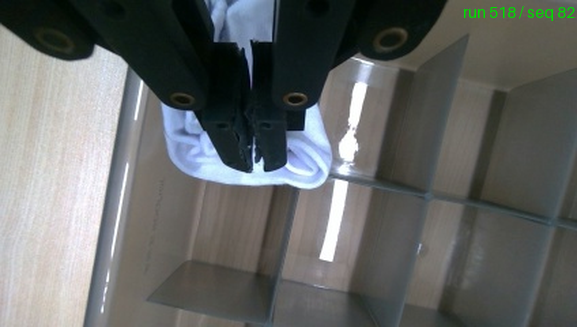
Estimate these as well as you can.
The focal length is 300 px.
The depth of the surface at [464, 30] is 12.7 cm.
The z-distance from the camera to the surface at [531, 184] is 14.7 cm.
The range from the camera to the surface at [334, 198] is 17.9 cm.
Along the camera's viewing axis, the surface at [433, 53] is 15.4 cm out.
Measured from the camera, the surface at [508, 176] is 16.2 cm away.
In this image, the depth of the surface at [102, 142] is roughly 17.8 cm.
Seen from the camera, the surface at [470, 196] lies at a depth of 17.9 cm.
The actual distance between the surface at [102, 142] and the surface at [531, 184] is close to 23.9 cm.
